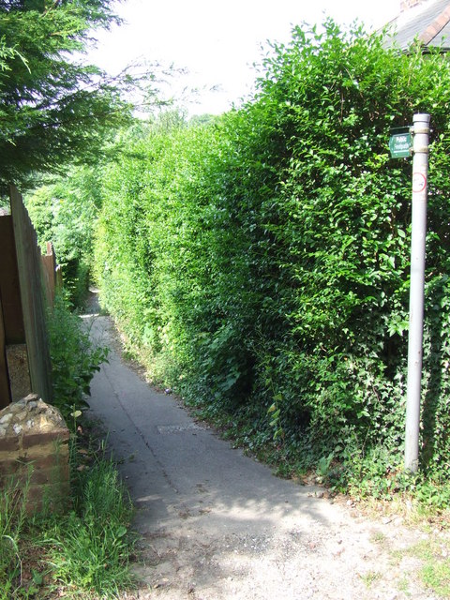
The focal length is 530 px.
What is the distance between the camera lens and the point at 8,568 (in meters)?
2.89

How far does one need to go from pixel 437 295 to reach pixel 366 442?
1374 millimetres

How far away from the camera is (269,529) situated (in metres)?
3.80

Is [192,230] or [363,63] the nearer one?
[363,63]

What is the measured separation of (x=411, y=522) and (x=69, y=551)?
2.39 m

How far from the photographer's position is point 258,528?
3.80 metres

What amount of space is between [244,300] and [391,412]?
1806mm

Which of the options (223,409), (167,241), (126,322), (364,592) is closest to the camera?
(364,592)

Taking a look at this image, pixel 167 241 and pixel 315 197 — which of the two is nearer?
pixel 315 197

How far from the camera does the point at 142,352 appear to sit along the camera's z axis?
10.5 metres

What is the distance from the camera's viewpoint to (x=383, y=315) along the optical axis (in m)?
4.34

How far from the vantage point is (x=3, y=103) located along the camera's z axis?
138 inches

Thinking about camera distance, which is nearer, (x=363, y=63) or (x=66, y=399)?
(x=363, y=63)

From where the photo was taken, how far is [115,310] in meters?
14.1

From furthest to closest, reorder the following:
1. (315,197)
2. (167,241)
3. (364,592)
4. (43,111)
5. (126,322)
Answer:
(126,322) > (167,241) > (315,197) > (43,111) > (364,592)

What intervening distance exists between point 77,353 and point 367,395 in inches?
148

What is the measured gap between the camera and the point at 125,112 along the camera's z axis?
416 centimetres

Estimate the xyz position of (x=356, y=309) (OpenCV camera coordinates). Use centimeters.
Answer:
(109, 8, 439)

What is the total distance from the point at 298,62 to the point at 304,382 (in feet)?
8.99

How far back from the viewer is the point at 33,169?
4.22 meters

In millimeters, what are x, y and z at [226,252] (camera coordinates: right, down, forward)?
(16, -537, 6008)

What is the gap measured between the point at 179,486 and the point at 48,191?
17.8 meters

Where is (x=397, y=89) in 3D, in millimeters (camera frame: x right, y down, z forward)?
(1360, -1664, 4188)
